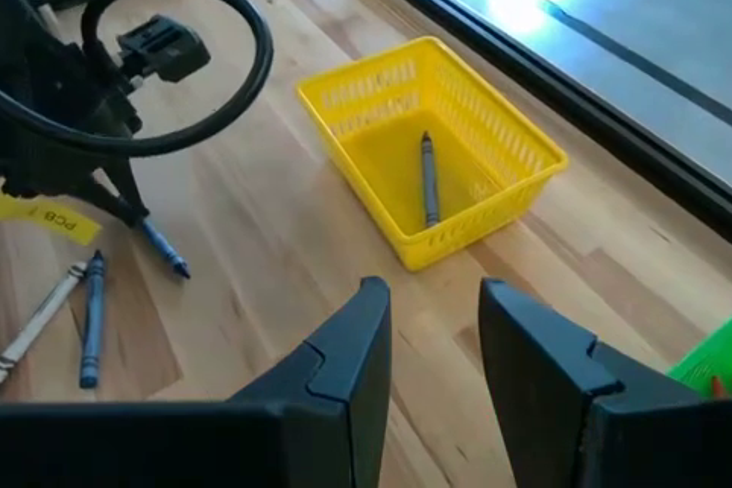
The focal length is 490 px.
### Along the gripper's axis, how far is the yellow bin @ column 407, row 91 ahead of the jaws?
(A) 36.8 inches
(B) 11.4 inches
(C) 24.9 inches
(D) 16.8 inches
(B) 11.4 inches

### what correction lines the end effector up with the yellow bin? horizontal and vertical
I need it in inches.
0.1 inches to the left, 0.4 inches up

